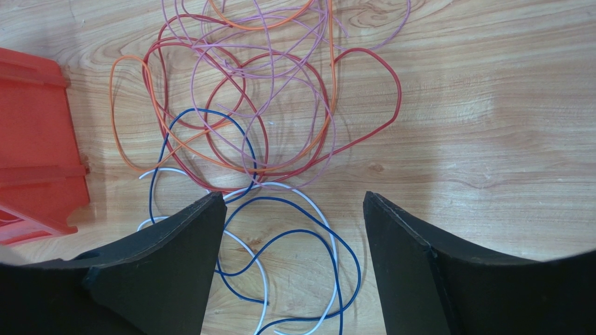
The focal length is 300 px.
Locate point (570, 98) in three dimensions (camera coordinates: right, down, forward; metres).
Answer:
(0.147, -0.036, 0.158)

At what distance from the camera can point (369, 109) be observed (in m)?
0.20

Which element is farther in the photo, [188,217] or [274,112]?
[274,112]

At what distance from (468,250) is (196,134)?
0.21m

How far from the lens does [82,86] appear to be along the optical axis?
0.949 feet

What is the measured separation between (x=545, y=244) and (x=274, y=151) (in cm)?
17.3

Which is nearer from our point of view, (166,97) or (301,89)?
(301,89)

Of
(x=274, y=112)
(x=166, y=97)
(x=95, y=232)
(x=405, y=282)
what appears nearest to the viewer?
(x=405, y=282)

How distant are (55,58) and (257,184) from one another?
0.846 feet

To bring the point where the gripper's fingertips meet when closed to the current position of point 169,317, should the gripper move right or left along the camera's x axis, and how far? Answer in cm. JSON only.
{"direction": "left", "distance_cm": 3.5}

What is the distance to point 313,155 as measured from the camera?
211mm

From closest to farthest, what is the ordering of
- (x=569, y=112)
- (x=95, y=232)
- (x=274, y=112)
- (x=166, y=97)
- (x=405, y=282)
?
(x=405, y=282) → (x=569, y=112) → (x=274, y=112) → (x=166, y=97) → (x=95, y=232)

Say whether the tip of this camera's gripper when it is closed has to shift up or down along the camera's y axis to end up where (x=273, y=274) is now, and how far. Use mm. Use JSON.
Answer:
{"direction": "down", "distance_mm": 65}

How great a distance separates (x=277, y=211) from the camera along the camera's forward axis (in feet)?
0.73

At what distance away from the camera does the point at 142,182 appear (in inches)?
10.56

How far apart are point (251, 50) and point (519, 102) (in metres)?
0.18

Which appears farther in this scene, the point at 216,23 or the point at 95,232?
the point at 95,232

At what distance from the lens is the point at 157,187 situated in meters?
0.26

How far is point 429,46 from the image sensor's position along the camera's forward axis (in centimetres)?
18.1

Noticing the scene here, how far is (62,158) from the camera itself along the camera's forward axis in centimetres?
27.7

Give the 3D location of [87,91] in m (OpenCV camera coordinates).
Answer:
(-0.199, -0.073, 0.287)

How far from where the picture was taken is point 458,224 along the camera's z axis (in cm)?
18.0

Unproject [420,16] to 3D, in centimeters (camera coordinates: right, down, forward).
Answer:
(7.7, -9.1, 18.2)

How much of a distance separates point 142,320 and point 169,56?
9.07 inches

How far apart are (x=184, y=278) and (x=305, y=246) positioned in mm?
129

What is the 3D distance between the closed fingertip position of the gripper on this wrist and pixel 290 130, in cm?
7.9

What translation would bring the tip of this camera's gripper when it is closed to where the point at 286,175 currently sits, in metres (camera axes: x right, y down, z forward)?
(-0.005, -0.011, 0.066)
